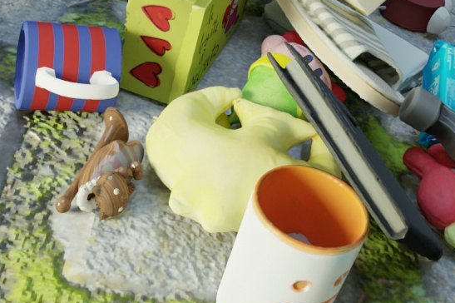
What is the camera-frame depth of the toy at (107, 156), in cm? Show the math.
Opposite edges: (117, 109), (59, 213)
Actual size across the view ≈ 9.4 cm
Size in the image = √((117 - 59)² + (213 - 109)²) = 119 px
Focal length ≈ 760 px
Distance from the camera = focal length · actual size / size in the image = 760 · 9.4 / 119 = 60.0 cm
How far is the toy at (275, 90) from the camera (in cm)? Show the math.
Opposite edges: (283, 36), (234, 126)
Actual size across the view ≈ 10.0 cm
Size in the image = √((283 - 234)² + (126 - 36)²) = 102 px
Distance from the camera = focal length · actual size / size in the image = 760 · 10.0 / 102 = 74.5 cm
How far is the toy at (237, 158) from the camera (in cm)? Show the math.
Opposite edges: (169, 206), (313, 127)
Actual size across the view ≈ 13.7 cm
Size in the image = √((313 - 169)² + (206 - 127)²) = 164 px
Distance from the camera = focal length · actual size / size in the image = 760 · 13.7 / 164 = 63.5 cm
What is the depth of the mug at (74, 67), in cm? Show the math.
Opposite edges: (15, 68), (121, 67)
Actual size across the view ≈ 8.9 cm
Size in the image = √((121 - 15)² + (68 - 67)²) = 106 px
Distance from the camera = focal length · actual size / size in the image = 760 · 8.9 / 106 = 63.8 cm
